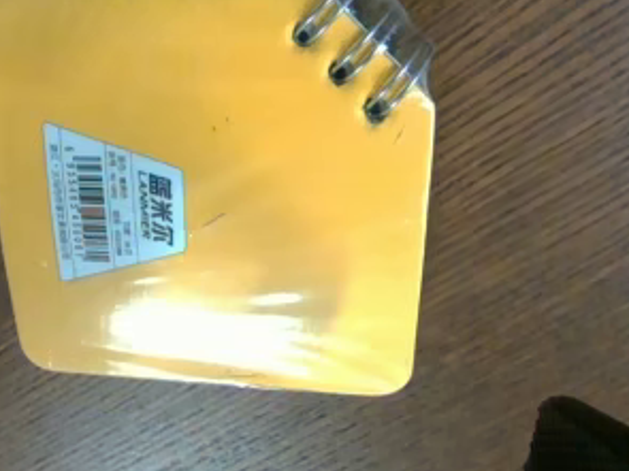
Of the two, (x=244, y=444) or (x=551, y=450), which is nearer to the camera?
(x=551, y=450)

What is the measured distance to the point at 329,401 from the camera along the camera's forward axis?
15.7 centimetres

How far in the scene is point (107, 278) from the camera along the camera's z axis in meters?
0.13

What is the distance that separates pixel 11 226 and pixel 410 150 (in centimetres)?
7.5

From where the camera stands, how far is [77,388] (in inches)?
6.20

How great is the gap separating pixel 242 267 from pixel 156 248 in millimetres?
16

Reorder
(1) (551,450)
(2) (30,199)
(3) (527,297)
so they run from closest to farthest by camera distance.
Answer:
(1) (551,450), (2) (30,199), (3) (527,297)

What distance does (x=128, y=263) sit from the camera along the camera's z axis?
0.13 m

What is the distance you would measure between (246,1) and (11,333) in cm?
9.4

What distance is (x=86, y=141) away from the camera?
11.9cm

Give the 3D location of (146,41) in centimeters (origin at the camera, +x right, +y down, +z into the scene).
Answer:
(-2.9, -3.3, 11.3)

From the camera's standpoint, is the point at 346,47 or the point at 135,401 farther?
the point at 135,401

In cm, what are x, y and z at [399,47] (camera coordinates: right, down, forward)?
(1.3, -3.0, 11.4)

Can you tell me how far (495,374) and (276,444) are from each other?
0.05 metres

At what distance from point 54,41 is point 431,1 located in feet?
0.22

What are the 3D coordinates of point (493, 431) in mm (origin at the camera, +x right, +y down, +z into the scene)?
(37, 42, 158)

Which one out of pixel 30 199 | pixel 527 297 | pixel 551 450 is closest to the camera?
pixel 551 450

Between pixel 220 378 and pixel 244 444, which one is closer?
pixel 220 378

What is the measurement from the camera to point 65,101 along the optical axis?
11.7cm

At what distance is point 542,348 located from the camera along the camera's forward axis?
0.494 ft

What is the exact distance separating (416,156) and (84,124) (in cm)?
5.8

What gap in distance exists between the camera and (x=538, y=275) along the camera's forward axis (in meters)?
0.14

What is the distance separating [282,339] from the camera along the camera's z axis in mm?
136
